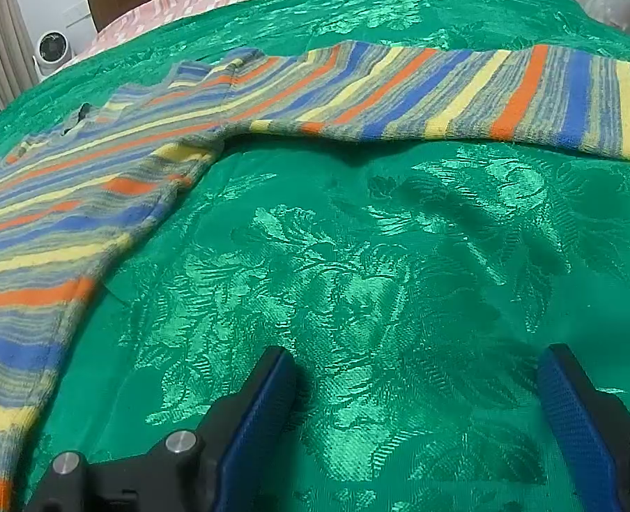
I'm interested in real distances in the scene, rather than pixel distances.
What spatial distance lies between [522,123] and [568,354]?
0.11 m

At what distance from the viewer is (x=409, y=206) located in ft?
0.48

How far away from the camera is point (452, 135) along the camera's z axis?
16.8 centimetres

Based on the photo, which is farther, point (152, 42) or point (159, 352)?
point (152, 42)

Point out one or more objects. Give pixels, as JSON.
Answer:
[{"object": "small white fan", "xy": [54, 49]}]

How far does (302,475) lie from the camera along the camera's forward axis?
0.282 ft

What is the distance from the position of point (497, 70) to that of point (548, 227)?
0.13 meters

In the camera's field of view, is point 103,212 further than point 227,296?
Yes

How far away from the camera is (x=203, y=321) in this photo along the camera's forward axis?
0.13 metres

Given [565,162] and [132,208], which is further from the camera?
[132,208]

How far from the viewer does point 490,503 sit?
69 millimetres

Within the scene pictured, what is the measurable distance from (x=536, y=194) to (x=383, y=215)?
5.3cm

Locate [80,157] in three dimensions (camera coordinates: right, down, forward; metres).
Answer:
(-0.183, -0.070, 0.285)

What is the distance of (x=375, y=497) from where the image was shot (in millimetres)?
77

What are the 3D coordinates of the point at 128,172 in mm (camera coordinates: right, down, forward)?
(-104, -43, 215)

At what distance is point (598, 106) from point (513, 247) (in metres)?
0.10

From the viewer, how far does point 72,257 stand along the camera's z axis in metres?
0.17

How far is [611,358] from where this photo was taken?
0.08m
